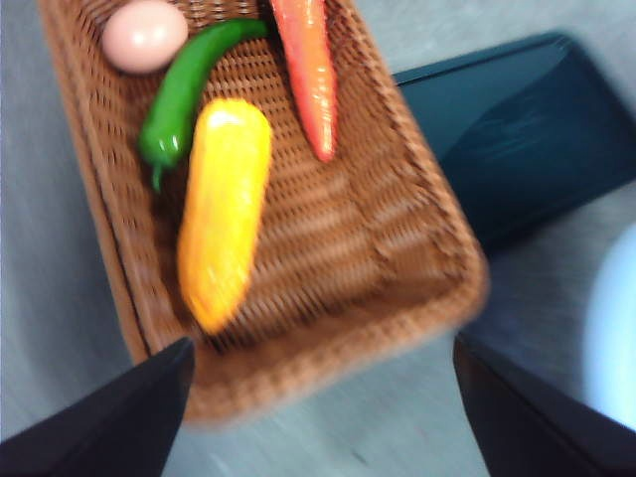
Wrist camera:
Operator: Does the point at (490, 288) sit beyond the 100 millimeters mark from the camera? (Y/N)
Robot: Y
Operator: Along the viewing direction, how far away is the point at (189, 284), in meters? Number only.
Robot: 0.247
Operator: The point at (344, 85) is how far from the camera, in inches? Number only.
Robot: 12.8
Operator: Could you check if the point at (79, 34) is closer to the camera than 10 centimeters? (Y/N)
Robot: N
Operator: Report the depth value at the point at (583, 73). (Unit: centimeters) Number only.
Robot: 43.6
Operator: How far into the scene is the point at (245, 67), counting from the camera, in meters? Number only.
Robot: 0.346
